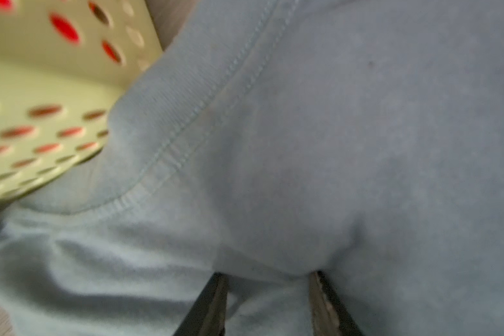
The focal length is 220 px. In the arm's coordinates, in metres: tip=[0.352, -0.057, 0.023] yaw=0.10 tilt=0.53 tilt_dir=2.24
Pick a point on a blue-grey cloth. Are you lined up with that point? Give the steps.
Blue-grey cloth: pixel (409, 129)
Where the gripper would land: (269, 280)
Error right in the image ≈ 0.054 m
Error up in the image ≈ 0.060 m
Image right, in the arm's axes = (cos(yaw), sin(yaw)) = (cos(0.10), sin(0.10)) = (0.995, 0.100)
Image up, in the arm's axes = (-sin(yaw), cos(yaw)) = (-0.100, 0.995)
Move = error right × image right + error up × image up = 0.054 × (0.995, 0.100) + 0.060 × (-0.100, 0.995) = (0.048, 0.065) m
Goal = tip + move = (0.352, -0.057) + (0.048, 0.065) = (0.400, 0.008) m
Length of the move = √(0.048² + 0.065²) = 0.081 m
Lined up (within 0.02 m)? 0.081 ≥ 0.02, so no
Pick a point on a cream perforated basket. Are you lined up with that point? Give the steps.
Cream perforated basket: pixel (41, 78)
Where the gripper would land: (269, 280)
Error right in the image ≈ -0.047 m
Error up in the image ≈ 0.072 m
Image right, in the arm's axes = (cos(yaw), sin(yaw)) = (cos(0.10), sin(0.10)) = (0.995, 0.100)
Image up, in the arm's axes = (-sin(yaw), cos(yaw)) = (-0.100, 0.995)
Move = error right × image right + error up × image up = -0.047 × (0.995, 0.100) + 0.072 × (-0.100, 0.995) = (-0.054, 0.067) m
Goal = tip + move = (0.352, -0.057) + (-0.054, 0.067) = (0.298, 0.010) m
Length of the move = √((-0.054)² + 0.067²) = 0.086 m
Lined up (within 0.02 m)? 0.086 ≥ 0.02, so no
